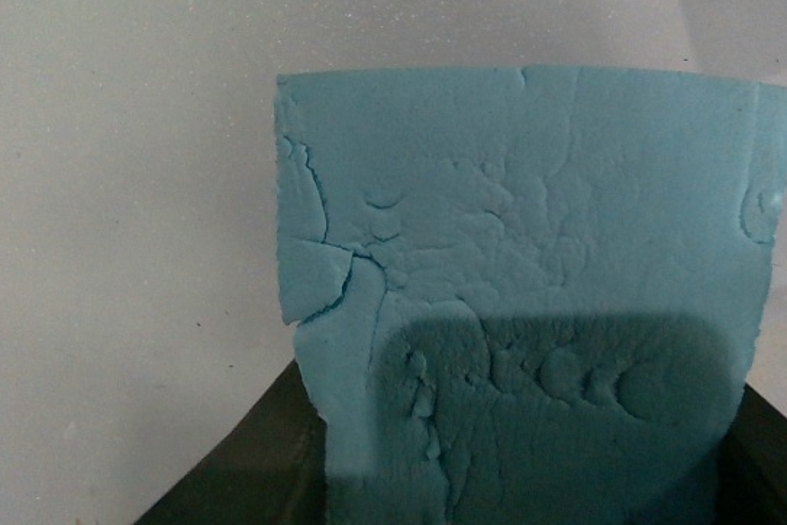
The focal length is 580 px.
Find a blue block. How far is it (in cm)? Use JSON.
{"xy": [525, 267], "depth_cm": 6.6}
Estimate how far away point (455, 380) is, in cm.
6.7
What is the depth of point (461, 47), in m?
0.13
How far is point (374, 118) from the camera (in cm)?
6.6
